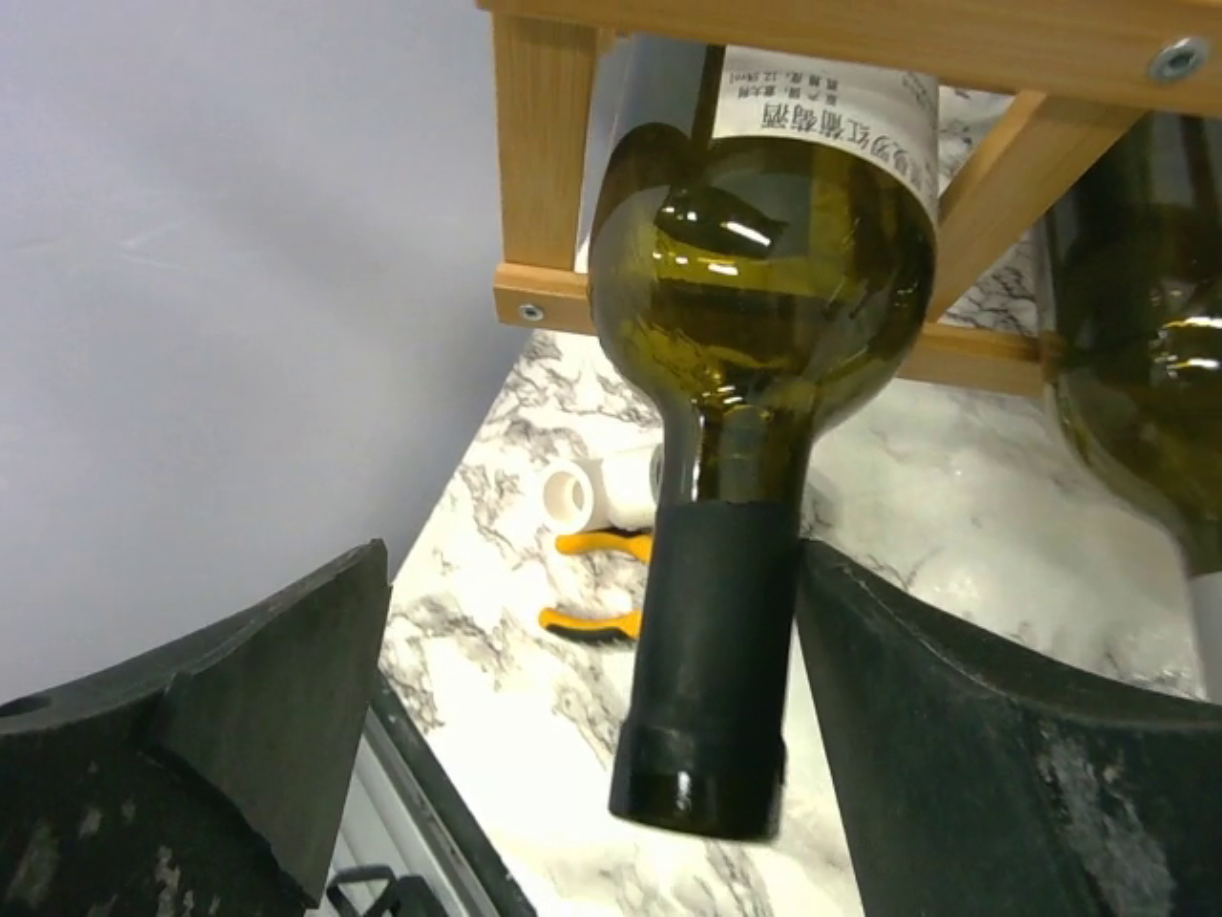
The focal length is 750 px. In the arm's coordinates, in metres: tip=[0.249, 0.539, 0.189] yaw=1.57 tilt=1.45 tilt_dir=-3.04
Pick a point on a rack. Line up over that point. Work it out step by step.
Rack: at (1089, 65)
Where the gripper would land: (915, 710)
Offset right in the picture ≈ 0.109 m
Offset up in the picture ≈ 0.060 m
Picture right, in the arm's axes = (cos(yaw), sin(yaw)) = (cos(1.57), sin(1.57)) = (0.001, 1.000)
Picture up, in the arm's axes = (-sin(yaw), cos(yaw)) = (-1.000, 0.001)
Move = offset right * picture right + offset up * picture up = 0.109 * (0.001, 1.000) + 0.060 * (-1.000, 0.001) = (-0.060, 0.109) m
New position = tip + move = (0.249, 0.539) + (-0.060, 0.109) = (0.189, 0.648) m
Length of the move = sqrt((-0.060)^2 + 0.109^2) = 0.124 m
Lined up before the move (within 0.02 m)? 0.124 >= 0.02, so no
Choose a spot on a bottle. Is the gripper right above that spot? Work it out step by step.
Bottle: at (760, 237)
Where the gripper would land: (915, 710)
Offset right in the picture ≈ 0.053 m (measured parallel to the ground, though from here the point appears left of the landing spot)
Offset up in the picture ≈ 0.043 m
Picture right, in the arm's axes = (cos(yaw), sin(yaw)) = (cos(1.57), sin(1.57)) = (0.001, 1.000)
Picture up, in the arm's axes = (-sin(yaw), cos(yaw)) = (-1.000, 0.001)
Move = offset right * picture right + offset up * picture up = 0.053 * (0.001, 1.000) + 0.043 * (-1.000, 0.001) = (-0.043, 0.053) m
New position = tip + move = (0.249, 0.539) + (-0.043, 0.053) = (0.206, 0.592) m
Length of the move = sqrt((-0.043)^2 + 0.053^2) = 0.068 m
Lined up (within 0.02 m)? 0.068 >= 0.02, so no
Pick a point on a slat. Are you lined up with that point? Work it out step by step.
Slat: at (1051, 138)
Where the gripper would land: (915, 710)
Offset right in the picture ≈ 0.100 m
Offset up in the picture ≈ 0.067 m
Picture right, in the arm's axes = (cos(yaw), sin(yaw)) = (cos(1.57), sin(1.57)) = (0.001, 1.000)
Picture up, in the arm's axes = (-sin(yaw), cos(yaw)) = (-1.000, 0.001)
Move = offset right * picture right + offset up * picture up = 0.100 * (0.001, 1.000) + 0.067 * (-1.000, 0.001) = (-0.067, 0.100) m
New position = tip + move = (0.249, 0.539) + (-0.067, 0.100) = (0.182, 0.639) m
Length of the move = sqrt((-0.067)^2 + 0.100^2) = 0.120 m
Lined up (within 0.02 m)? 0.120 >= 0.02, so no
